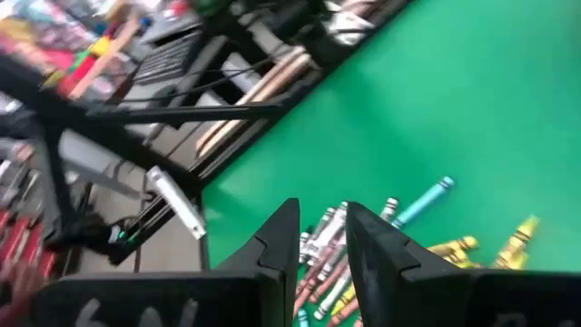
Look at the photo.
Q1. how far should the hand go to the side and up or down to be in front of the yellow-orange crayon @ (467, 243)
Report lengths in inches.
A1. Right 5.7 inches; down 4.0 inches.

Q2. Tell me the sideways distance I'd have to cover to line up with the blue crayon @ (445, 184). Report lengths in inches.
A2. Right 5.7 inches.

Q3. Estimate the distance between the camera and the yellow-orange crayon @ (467, 243). Report lengths in inches.
A3. About 10.3 inches.

Q4. The blue crayon @ (445, 184) — how far ahead of the fingertips along the approach axis? Report lengths in inches.
A4. About 7.1 inches.

